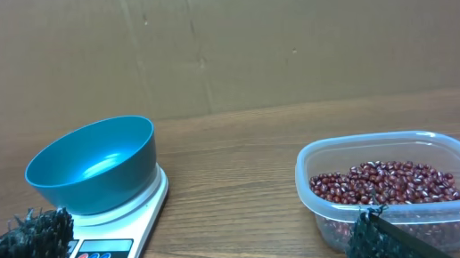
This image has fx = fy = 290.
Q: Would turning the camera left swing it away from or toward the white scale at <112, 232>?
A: toward
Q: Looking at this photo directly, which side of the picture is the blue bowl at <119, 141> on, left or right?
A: left
